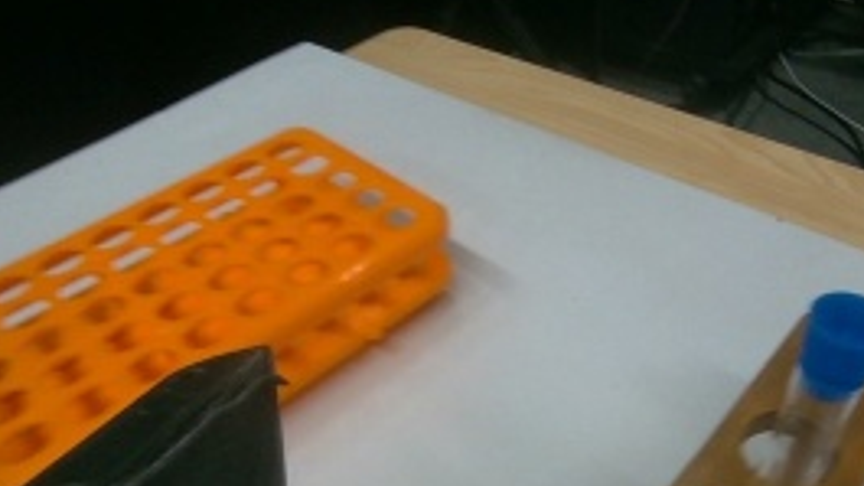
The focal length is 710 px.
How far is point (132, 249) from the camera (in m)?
0.305
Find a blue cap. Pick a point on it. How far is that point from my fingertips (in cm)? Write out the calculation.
Where the fingertips would meet: pixel (583, 383), depth ~ 11.2 cm
Blue cap: pixel (852, 321), depth ~ 14.1 cm
Forward = object depth - fingertip depth = 14.1 - 11.2 = 2.9 cm
Right of the fingertips ~ 5.6 cm
Down from the fingertips ~ -1.1 cm
Straight-line distance = sqrt(forward**2 + right**2 + down**2) = sqrt(2.9**2 + 5.6**2 + (-1.1)**2) = 6.4 cm
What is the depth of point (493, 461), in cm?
27.4
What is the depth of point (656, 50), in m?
1.502
